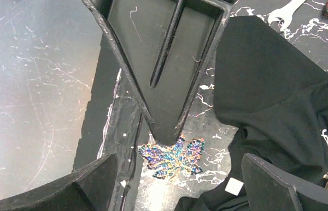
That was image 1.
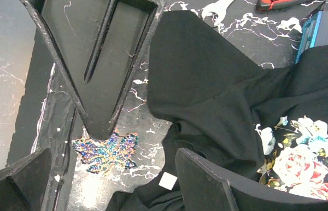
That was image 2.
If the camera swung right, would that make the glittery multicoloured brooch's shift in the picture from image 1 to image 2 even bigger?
yes
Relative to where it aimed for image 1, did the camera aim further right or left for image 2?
right
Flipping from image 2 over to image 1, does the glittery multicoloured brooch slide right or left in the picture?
right
